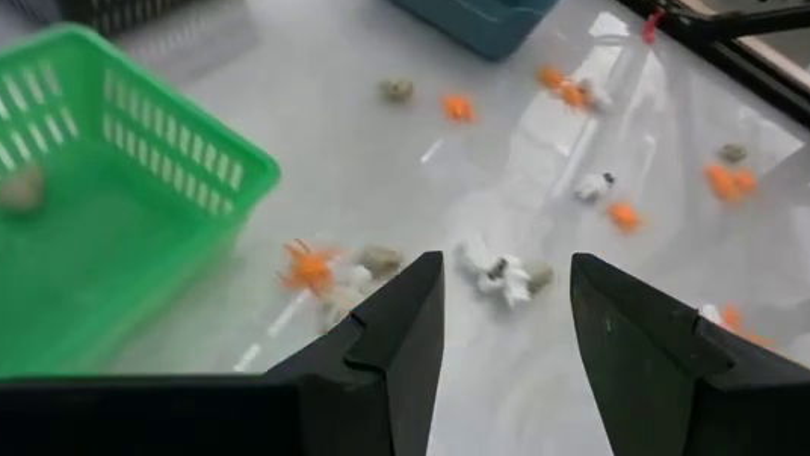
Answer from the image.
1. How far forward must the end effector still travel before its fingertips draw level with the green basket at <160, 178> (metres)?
0.124 m.
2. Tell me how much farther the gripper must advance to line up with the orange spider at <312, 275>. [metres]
0.116 m.
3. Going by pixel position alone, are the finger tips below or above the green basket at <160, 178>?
Below.
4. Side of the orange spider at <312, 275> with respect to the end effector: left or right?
Left.
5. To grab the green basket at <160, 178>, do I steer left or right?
Left.
